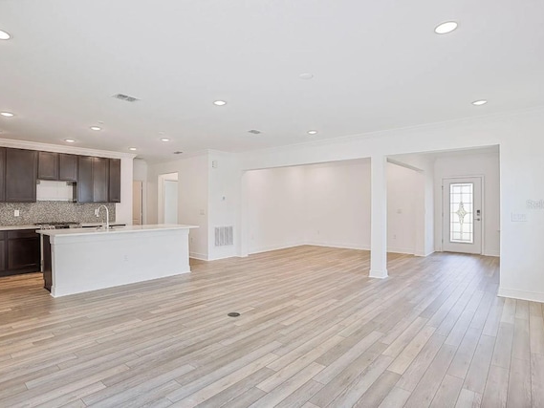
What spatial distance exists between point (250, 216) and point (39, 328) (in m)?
5.59

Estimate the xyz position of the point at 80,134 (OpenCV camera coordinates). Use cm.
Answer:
(-334, -122, 574)

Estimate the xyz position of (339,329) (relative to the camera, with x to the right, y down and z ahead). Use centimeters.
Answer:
(71, 131, 348)

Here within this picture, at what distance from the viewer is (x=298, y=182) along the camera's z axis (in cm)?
1048

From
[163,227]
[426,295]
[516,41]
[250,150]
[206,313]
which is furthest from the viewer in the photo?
[250,150]

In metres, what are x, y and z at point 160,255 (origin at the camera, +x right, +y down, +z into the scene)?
(-1.99, 0.92, 5.86)

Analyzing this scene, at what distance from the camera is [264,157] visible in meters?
7.65

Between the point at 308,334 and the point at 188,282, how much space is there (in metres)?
2.76

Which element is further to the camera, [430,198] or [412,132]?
[430,198]

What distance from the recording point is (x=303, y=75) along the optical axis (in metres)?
3.26

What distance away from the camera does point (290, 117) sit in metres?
4.76

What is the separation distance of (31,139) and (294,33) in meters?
6.00

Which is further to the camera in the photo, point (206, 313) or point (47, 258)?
point (47, 258)

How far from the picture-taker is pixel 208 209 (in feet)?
25.0

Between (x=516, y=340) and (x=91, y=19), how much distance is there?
4.51m

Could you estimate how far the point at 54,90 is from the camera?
3.59 m

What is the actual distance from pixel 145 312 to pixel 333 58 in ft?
11.3

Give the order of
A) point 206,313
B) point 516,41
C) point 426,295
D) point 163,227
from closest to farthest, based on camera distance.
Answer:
point 516,41 → point 206,313 → point 426,295 → point 163,227

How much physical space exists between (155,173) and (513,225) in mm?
8316

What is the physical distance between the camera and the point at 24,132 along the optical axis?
5.54 meters

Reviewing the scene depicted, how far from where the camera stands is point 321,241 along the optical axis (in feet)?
33.9

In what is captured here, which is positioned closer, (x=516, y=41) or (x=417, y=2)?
(x=417, y=2)

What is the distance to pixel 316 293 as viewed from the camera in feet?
15.7
